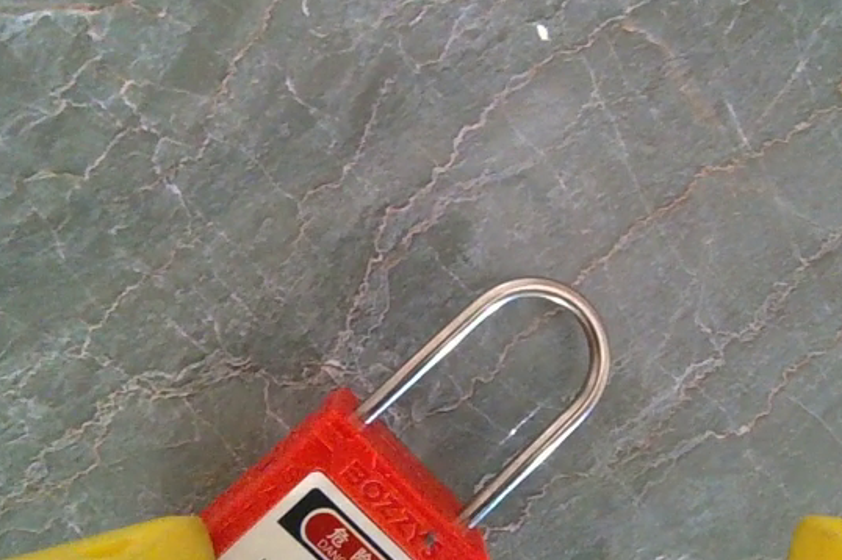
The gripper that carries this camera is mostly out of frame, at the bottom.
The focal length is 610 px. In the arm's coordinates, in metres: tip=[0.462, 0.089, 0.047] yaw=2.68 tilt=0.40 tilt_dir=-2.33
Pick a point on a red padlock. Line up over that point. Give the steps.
Red padlock: at (345, 548)
Going straight down, the gripper lands at: (479, 484)
Error right in the picture ≈ -0.024 m
Error up in the picture ≈ -0.003 m
Picture right, in the arm's axes = (cos(yaw), sin(yaw)) = (cos(2.68), sin(2.68)) = (-0.895, 0.445)
Picture up, in the arm's axes = (-sin(yaw), cos(yaw)) = (-0.445, -0.895)
Move = error right × picture right + error up × picture up = -0.024 × (-0.895, 0.445) + (-0.003) × (-0.445, -0.895) = (0.023, -0.008) m
New position = tip + move = (0.462, 0.089) + (0.023, -0.008) = (0.485, 0.081) m
Length of the move = √(0.023² + (-0.008)²) = 0.024 m
Lined up before moving (within 0.02 m)? 0.024 ≥ 0.02, so no
